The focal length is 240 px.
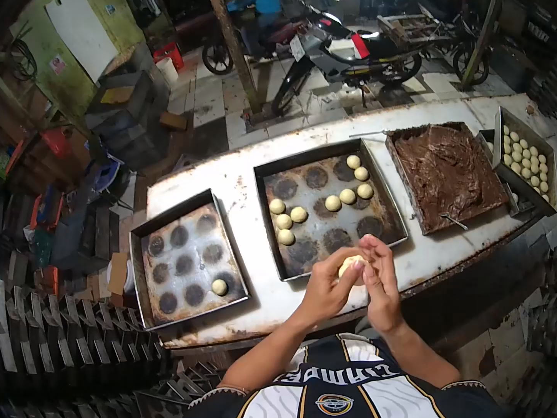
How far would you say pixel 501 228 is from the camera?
2.025 ft

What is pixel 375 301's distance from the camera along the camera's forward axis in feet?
1.02

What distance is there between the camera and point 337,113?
92.94 inches

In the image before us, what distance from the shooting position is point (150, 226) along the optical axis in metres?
0.86

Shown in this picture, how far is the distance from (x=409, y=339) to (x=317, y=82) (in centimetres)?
253.0

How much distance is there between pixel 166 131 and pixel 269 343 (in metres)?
2.83

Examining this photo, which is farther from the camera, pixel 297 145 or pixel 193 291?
pixel 297 145

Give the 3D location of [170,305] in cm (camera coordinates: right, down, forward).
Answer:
(-39.7, 33.9, 73.8)

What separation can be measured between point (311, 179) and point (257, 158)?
239 mm

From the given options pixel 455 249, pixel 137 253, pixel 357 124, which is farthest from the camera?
pixel 357 124

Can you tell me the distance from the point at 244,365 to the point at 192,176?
805 mm

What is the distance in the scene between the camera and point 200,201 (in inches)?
34.77

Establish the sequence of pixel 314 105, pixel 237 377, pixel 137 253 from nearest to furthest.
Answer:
pixel 237 377
pixel 137 253
pixel 314 105

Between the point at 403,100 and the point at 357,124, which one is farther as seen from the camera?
the point at 403,100

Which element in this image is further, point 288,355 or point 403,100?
point 403,100

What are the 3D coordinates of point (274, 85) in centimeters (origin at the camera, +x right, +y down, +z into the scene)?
(-8.0, -150.4, 261.3)

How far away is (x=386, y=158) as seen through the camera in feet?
2.76

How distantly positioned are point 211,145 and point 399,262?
7.269ft

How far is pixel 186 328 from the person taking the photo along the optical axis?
0.72 meters

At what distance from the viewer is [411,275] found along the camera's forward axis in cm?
65.6

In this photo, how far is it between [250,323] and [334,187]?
1.798ft

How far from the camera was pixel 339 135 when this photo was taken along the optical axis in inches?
35.81

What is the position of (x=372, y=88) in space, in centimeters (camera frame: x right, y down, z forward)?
(105.4, -141.6, 234.3)
